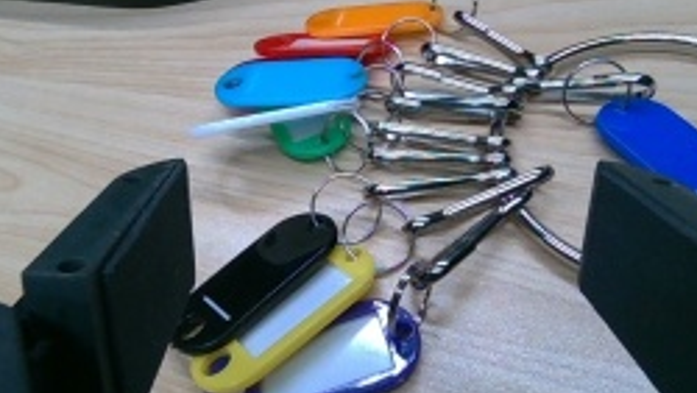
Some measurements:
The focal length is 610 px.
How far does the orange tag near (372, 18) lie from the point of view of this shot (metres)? 0.204 metres
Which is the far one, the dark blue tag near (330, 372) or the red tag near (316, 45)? the red tag
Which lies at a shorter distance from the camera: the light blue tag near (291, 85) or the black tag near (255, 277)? the black tag
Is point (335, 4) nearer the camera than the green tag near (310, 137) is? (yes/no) no
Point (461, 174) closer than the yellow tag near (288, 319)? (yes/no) no
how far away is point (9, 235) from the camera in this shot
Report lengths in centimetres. 17.4 centimetres
